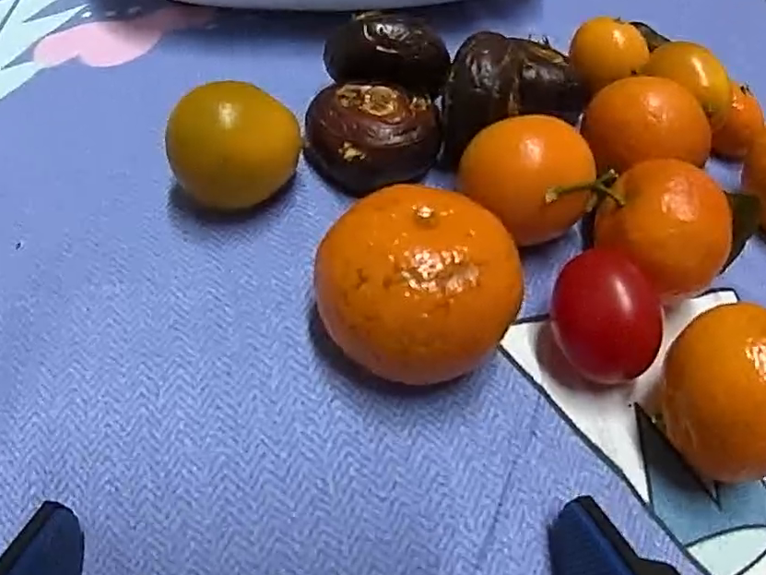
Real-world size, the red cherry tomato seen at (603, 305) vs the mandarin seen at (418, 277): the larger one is the mandarin.
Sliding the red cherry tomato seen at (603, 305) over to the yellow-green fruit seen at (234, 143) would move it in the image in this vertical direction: up.
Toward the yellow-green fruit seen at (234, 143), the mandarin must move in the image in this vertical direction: up.
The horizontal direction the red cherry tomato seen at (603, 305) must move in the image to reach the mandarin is left.
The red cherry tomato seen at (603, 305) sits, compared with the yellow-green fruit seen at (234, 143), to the right in the photo.
